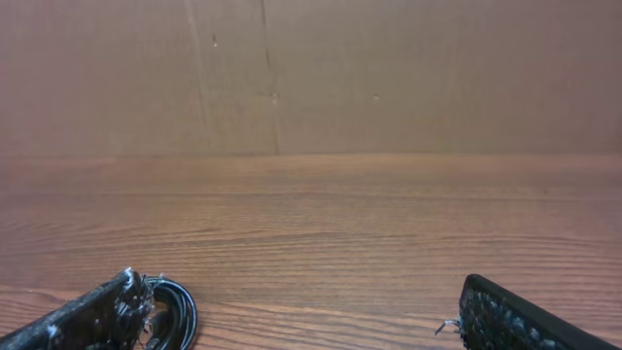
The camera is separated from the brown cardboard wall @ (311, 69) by 57 cm.
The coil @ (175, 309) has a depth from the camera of 29 cm.
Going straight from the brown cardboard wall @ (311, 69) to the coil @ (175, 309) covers 44 cm.
